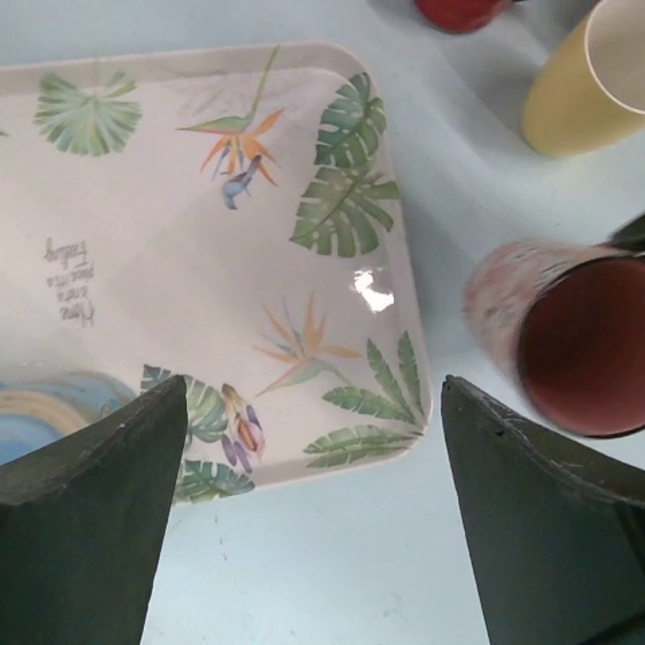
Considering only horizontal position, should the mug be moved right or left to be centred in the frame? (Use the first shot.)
left
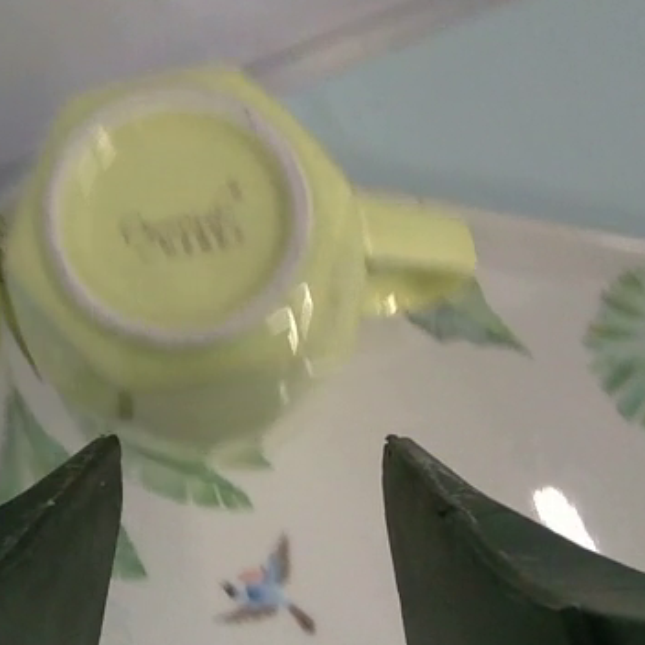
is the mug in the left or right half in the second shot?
left
